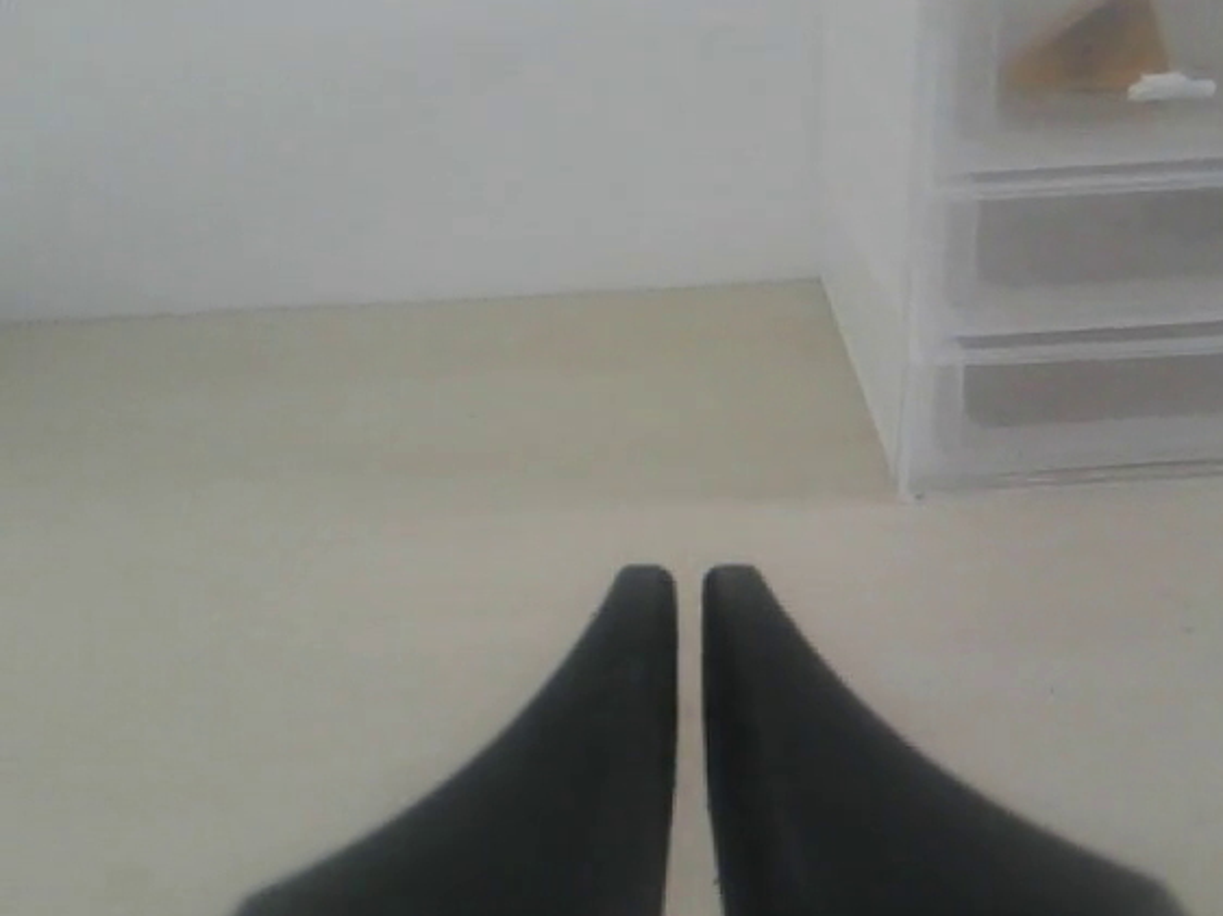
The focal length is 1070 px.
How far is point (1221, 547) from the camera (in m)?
0.44
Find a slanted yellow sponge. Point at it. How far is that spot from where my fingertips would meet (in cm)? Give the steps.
Where the fingertips would meet: pixel (707, 681), depth ≈ 12.0 cm
Slanted yellow sponge: pixel (1082, 42), depth ≈ 39.3 cm
Ahead = object depth − fingertip depth = 39.3 − 12.0 = 27.3 cm
Right of the fingertips ≈ 14.0 cm
Down from the fingertips ≈ -16.0 cm
Distance = √(ahead² + right² + down²) = √(27.3² + 14.0² + (-16.0)²) = 34.6 cm
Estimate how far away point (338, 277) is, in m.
0.68
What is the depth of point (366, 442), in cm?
54.5
